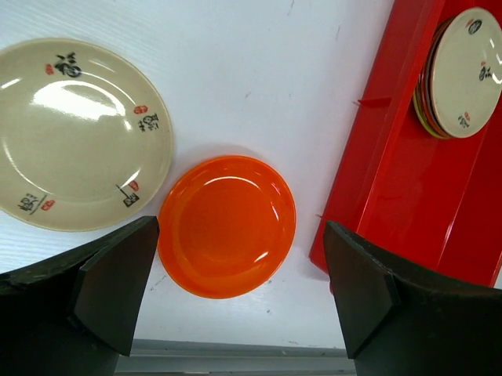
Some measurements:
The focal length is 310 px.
**Is the cream plate at 79,133 to the left or right of the orange plate at 228,225 in the image?**
left

**Relative to the photo, should the cream plate at 79,133 be pushed down or up so it arrives at the orange plate at 228,225?**
down

